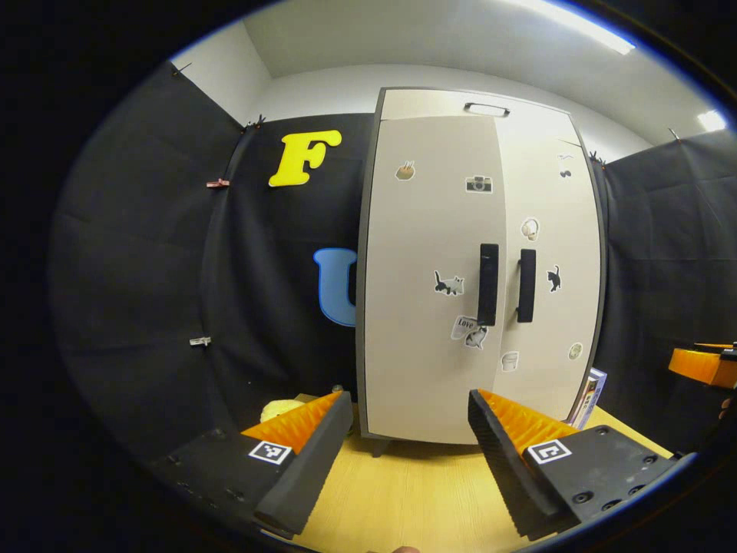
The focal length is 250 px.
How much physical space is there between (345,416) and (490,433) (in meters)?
0.088

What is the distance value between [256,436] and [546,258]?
51.5 centimetres

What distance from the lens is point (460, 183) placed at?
0.388 m

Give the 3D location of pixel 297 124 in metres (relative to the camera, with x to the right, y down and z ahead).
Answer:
(-0.394, -0.844, 0.967)

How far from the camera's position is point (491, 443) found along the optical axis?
0.081m

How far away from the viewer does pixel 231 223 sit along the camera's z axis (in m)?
0.928

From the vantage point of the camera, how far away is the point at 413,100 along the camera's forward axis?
479 millimetres

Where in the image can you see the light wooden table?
[411,491]

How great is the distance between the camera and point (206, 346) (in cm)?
82.7

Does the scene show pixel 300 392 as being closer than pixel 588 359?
No

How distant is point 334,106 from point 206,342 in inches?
53.83

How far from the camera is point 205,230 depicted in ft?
2.824

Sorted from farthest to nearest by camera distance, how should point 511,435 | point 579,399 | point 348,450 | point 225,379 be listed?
point 225,379, point 348,450, point 579,399, point 511,435

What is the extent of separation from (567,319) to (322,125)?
1.264 m

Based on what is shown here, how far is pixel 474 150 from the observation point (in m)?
0.380

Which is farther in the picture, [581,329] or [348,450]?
[348,450]

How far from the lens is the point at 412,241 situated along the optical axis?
16.32 inches

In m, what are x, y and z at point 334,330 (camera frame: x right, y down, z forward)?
(-0.131, 0.226, 0.888)
